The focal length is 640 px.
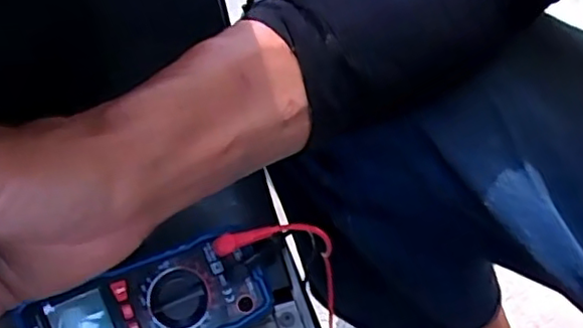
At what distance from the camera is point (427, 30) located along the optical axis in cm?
31.4

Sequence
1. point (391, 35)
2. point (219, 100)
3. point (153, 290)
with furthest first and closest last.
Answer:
1. point (153, 290)
2. point (391, 35)
3. point (219, 100)

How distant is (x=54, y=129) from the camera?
0.23m

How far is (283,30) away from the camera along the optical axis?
28.8 cm

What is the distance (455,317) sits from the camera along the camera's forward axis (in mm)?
552

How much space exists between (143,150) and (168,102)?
2.3 centimetres

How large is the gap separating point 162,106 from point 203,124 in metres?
0.02

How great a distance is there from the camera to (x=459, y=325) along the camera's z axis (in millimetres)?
561

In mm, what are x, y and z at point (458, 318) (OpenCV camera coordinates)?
(145, 134, 554)

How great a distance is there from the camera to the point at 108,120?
24.7cm

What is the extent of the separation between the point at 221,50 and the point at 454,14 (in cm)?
12.3

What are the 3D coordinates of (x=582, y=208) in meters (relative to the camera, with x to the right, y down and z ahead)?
(0.177, 0.027, 0.391)

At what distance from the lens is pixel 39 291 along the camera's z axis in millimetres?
268

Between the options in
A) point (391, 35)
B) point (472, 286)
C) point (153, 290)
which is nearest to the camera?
point (391, 35)

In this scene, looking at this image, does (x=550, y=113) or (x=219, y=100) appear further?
(x=550, y=113)

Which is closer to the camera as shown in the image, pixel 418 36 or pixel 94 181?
pixel 94 181

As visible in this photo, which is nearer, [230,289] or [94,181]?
[94,181]

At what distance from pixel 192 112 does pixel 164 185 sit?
0.03 m

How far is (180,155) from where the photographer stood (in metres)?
0.26

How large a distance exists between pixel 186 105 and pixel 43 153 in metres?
0.06

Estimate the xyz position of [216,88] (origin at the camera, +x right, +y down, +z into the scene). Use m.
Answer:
(-0.031, -0.032, 0.269)

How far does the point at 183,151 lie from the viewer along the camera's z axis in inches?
10.23

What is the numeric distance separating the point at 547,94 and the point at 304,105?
173mm
